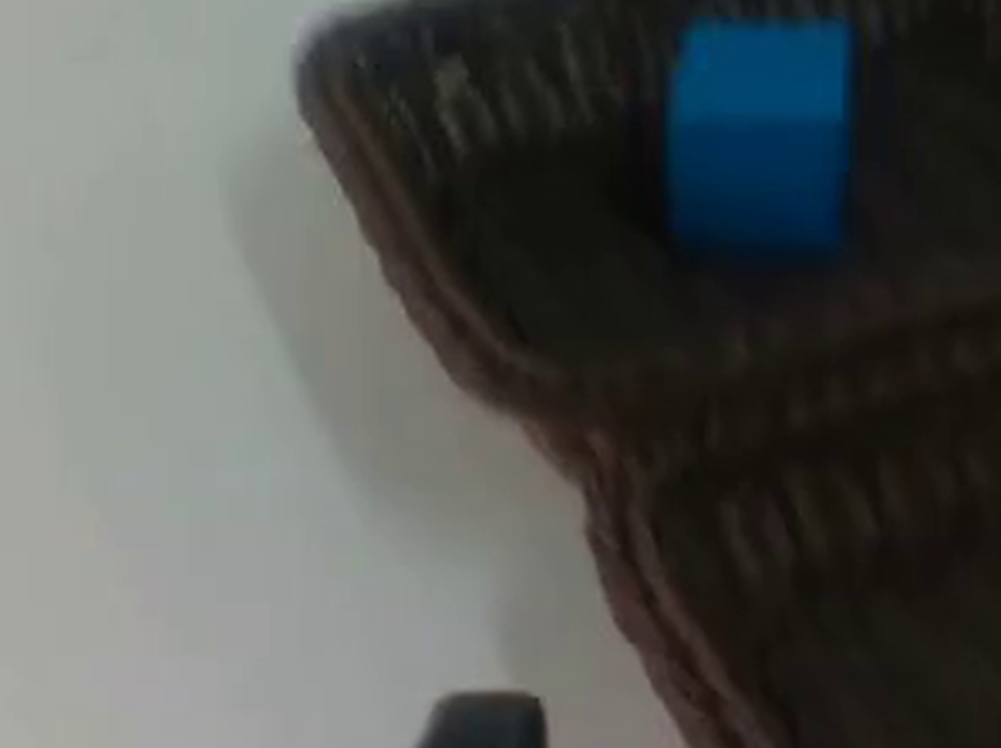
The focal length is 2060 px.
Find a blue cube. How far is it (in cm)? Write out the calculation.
Pixel: (763, 89)
Edge pixels: (758, 25), (758, 251)
Size in pixels = 251 − 25 = 226 px
Real size ≈ 6.7 cm
Distance from the camera = focal length × real size / size in pixels = 2060 × 6.7 / 226 = 61.1 cm
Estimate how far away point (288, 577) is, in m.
0.547
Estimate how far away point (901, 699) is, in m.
0.502
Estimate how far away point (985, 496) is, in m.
0.534
